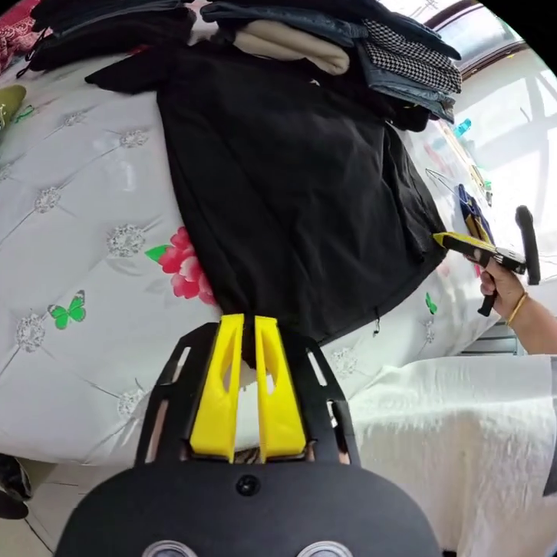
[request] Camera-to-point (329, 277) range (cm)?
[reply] 21.9 cm
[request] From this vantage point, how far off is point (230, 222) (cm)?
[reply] 19.1 cm
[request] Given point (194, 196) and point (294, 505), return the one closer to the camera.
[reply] Point (294, 505)
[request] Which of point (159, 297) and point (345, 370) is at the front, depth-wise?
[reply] Point (159, 297)
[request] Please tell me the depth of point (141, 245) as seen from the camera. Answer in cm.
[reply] 16.3 cm
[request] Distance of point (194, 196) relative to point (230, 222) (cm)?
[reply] 4.3 cm
